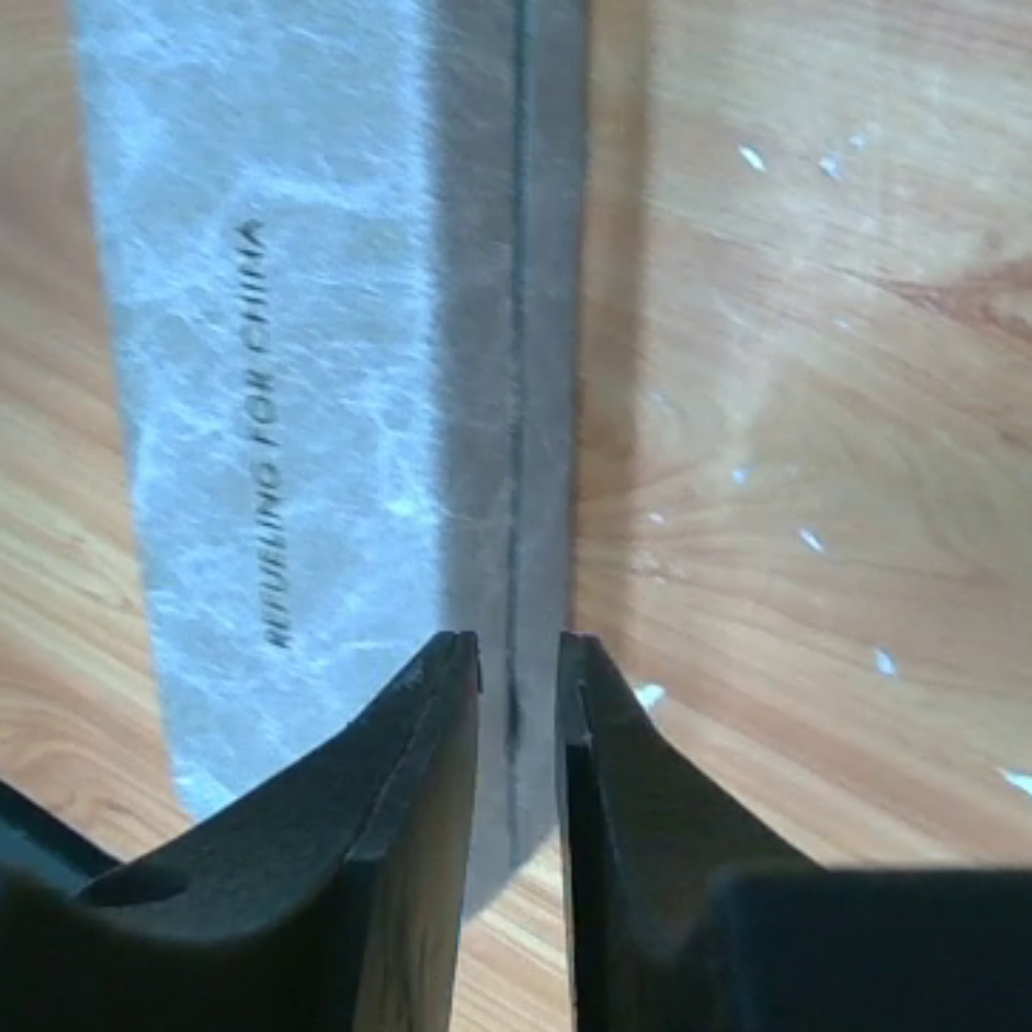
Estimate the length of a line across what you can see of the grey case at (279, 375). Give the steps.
Real size ~ 7.0 cm
Opposite edges: (120, 382), (572, 365)
Size in the image = sqrt((572 - 120)**2 + (382 - 365)**2) = 452 px
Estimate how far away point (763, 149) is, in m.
0.162
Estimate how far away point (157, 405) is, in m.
0.186
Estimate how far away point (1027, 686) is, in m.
0.169
